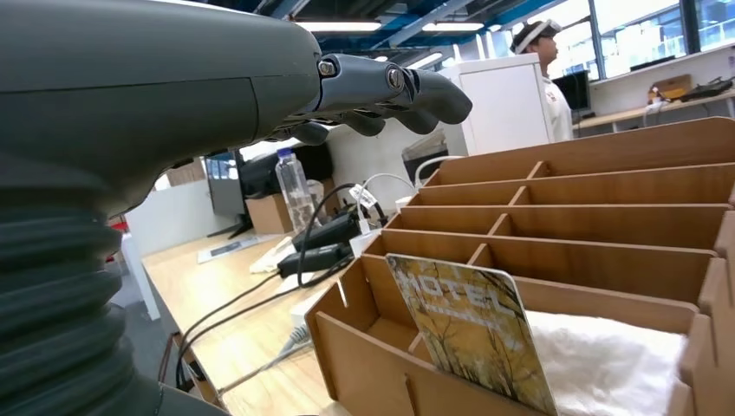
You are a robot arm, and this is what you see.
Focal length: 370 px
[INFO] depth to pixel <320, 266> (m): 0.661
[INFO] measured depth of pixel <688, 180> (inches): 6.8
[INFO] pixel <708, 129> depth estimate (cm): 18.0
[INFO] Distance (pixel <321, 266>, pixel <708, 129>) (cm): 55.9
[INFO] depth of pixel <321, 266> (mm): 660
